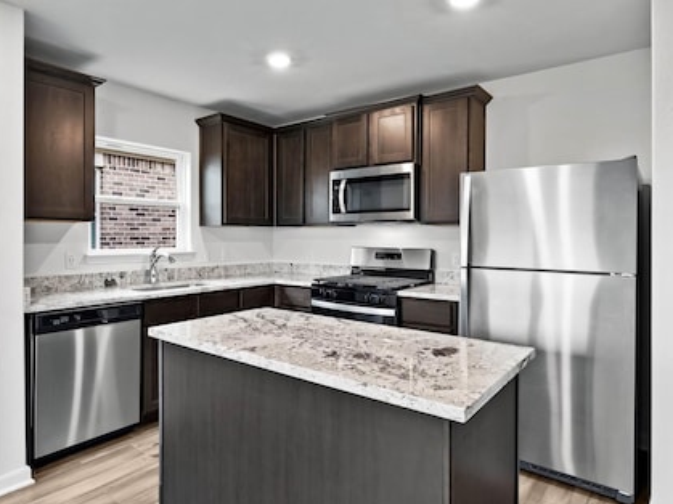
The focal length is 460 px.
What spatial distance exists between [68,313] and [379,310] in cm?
205

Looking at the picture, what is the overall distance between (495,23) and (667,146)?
1.12 meters

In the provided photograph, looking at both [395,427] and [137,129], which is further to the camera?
[137,129]

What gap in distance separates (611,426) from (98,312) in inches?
115

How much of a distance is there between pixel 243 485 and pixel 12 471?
1.59 m

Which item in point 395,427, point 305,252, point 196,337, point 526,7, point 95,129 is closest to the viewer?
point 395,427

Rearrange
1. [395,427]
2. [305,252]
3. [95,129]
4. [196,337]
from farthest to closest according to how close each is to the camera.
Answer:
[305,252]
[95,129]
[196,337]
[395,427]

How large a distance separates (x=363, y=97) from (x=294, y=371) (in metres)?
3.20

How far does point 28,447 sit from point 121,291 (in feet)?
3.66

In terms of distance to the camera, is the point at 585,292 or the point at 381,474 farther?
the point at 585,292

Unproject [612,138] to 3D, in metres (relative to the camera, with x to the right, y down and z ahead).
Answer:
(1.83, -0.76, 3.24)

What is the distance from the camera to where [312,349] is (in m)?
1.54

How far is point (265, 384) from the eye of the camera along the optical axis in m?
1.53

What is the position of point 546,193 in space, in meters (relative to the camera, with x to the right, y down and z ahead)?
(1.13, -0.32, 2.62)

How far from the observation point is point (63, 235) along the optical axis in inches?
124

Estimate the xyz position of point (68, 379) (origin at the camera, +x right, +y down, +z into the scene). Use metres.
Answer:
(-1.58, 0.75, 2.63)

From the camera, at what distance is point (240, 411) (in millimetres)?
1602

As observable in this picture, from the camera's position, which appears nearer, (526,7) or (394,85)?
(526,7)

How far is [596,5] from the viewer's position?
98.5 inches

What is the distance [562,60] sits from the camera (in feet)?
10.7

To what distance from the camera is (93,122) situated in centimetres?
290

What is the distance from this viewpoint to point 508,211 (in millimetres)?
2748

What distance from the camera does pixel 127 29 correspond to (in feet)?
8.47
